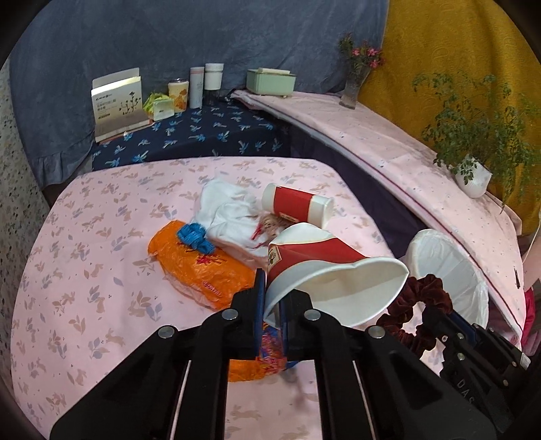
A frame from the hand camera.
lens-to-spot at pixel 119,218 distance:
10.9 in
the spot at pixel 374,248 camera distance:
12.3 in
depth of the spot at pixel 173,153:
20.5 in
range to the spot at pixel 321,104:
34.0 in
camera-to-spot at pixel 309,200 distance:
9.8 in
